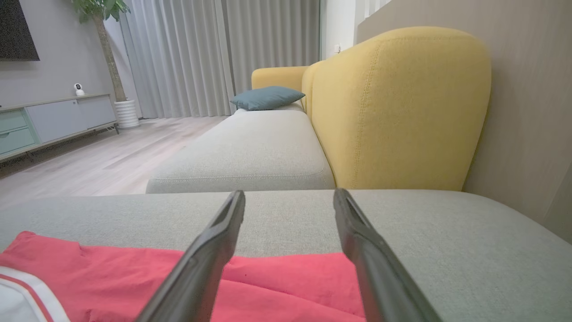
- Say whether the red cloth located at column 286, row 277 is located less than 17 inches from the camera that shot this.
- Yes.
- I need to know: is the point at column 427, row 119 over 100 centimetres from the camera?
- No.
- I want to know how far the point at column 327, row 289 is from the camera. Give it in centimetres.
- The depth is 20 centimetres.
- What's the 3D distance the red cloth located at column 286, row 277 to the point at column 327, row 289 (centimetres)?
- Best guess: 4 centimetres.
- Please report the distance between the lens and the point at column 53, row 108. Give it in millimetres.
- It's 1922 millimetres away.
